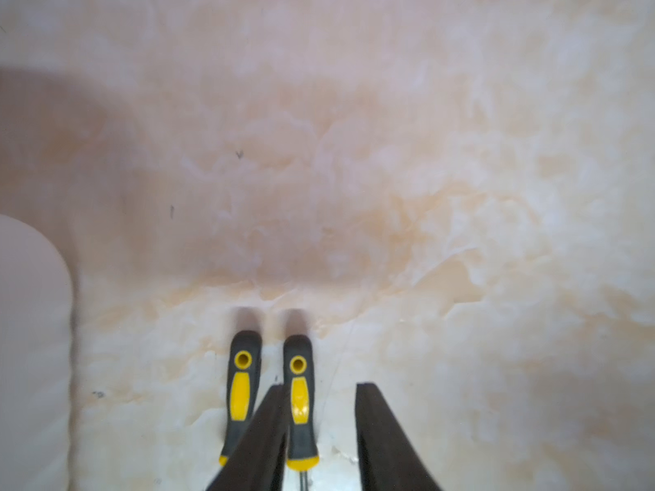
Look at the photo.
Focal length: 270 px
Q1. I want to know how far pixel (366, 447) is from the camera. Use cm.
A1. Approximately 7.5 cm.

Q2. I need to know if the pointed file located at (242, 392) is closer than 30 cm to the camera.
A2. Yes.

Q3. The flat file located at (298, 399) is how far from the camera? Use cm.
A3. That's 13.7 cm.

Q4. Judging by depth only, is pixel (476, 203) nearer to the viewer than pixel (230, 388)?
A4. No.

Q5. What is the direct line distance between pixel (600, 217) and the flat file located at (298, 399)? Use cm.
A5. Approximately 21.8 cm.

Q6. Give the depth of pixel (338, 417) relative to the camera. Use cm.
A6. 15.3 cm, roughly.

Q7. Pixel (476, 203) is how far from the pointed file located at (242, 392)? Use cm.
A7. Roughly 16.7 cm in a straight line.

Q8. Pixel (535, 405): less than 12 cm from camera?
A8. No.

